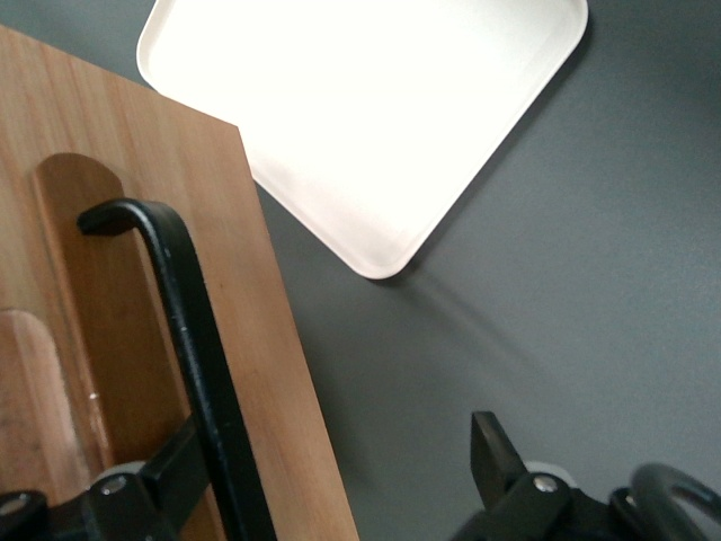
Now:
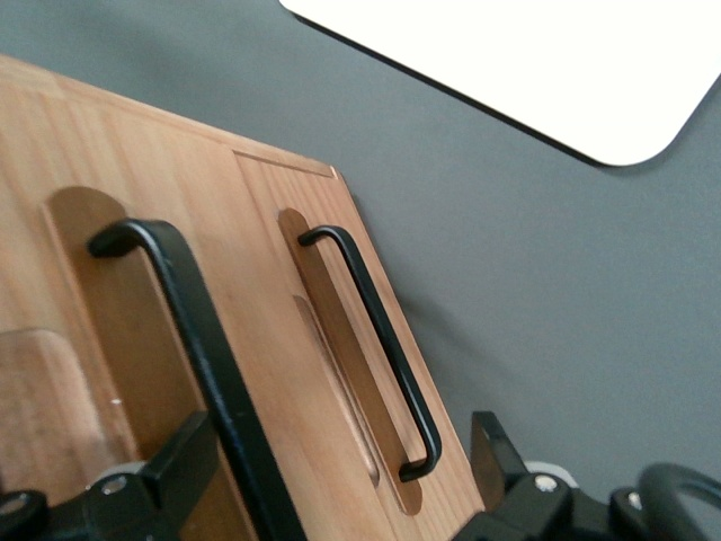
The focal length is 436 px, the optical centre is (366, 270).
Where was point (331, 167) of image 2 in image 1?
hidden
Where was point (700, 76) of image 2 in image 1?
[432, 216]
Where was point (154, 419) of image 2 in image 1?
moved
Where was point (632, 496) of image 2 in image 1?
on the gripper
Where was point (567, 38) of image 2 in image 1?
[348, 161]
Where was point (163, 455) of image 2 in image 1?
on the gripper
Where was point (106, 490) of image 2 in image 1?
on the gripper
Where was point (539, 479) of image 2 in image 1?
on the gripper
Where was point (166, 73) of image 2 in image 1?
hidden
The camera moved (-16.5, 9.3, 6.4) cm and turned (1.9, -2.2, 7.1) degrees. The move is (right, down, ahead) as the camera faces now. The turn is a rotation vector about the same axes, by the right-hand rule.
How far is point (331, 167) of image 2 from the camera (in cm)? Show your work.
In image 1: hidden, so can't triangulate
Depth by eye ~ 40.4 cm
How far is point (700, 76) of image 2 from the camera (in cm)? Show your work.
In image 1: (432, 216)
Lens distortion: small
Without the rotation = (432, 216) rotated by (-1.9, 2.2, -7.1) degrees = (443, 222)
Disparity in x = 443 - 700 = -257 px
Pixels from centre = 443 - 366 = 77 px
Depth = (focal length * move right - pixels from centre * move ahead) / disparity = (436 * (-16.5) - 77 * 6.4) / (-257) = (-7194 - 492.8) / (-257) = -7686.8 / (-257) = 29.9 cm
